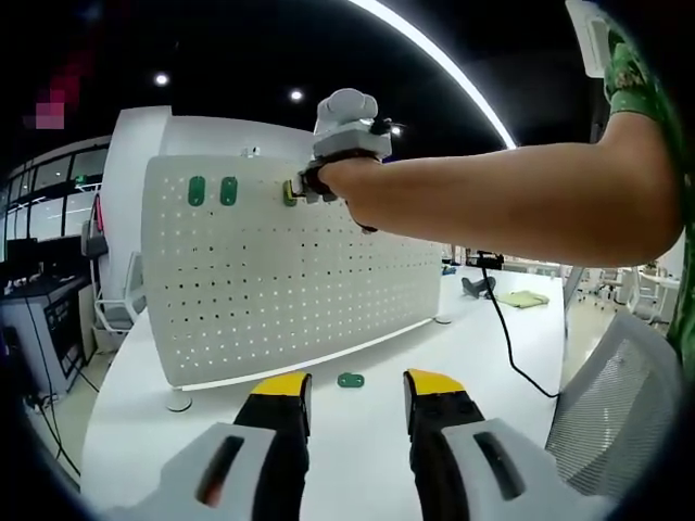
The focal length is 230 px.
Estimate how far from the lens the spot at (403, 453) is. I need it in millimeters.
Roughly 199 mm.
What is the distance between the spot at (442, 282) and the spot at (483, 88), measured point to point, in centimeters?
About 274 cm.
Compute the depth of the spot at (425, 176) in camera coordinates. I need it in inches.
Close to 6 in.
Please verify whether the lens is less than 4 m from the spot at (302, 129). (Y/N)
Y
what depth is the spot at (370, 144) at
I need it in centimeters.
Estimated at 21 cm.
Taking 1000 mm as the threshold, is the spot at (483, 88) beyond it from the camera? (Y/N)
Y
